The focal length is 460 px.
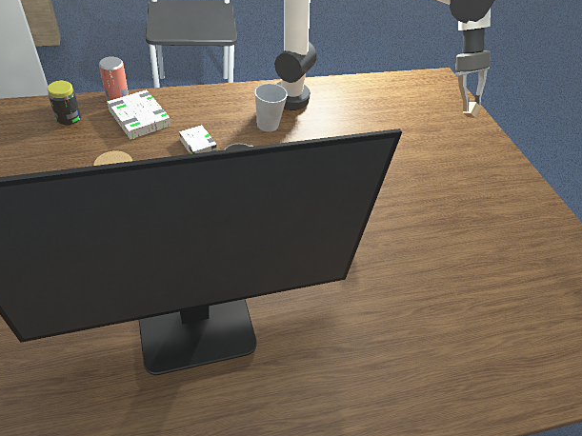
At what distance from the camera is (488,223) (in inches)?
47.78

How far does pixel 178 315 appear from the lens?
0.923 meters

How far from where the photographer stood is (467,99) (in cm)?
119.0

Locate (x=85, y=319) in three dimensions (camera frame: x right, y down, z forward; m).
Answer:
(-0.358, 0.176, 0.781)

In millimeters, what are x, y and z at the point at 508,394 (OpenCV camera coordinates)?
(416, 340, 918)

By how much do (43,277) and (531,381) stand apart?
36.05 inches

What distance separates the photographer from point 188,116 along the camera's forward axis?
135.3 centimetres

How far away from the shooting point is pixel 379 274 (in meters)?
1.066

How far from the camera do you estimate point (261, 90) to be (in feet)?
4.320

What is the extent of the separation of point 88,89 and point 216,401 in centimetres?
230.4

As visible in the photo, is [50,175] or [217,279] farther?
[217,279]

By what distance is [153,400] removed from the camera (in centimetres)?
81.9

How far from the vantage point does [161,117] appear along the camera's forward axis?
1.289 metres

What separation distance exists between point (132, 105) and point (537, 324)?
116.1cm

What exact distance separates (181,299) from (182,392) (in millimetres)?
174

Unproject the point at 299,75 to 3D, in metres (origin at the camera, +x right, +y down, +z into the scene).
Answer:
(0.022, -0.405, 1.332)

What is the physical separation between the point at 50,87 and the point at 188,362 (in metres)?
0.837

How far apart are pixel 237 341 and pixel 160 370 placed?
156 millimetres

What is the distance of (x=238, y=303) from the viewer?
3.149 ft
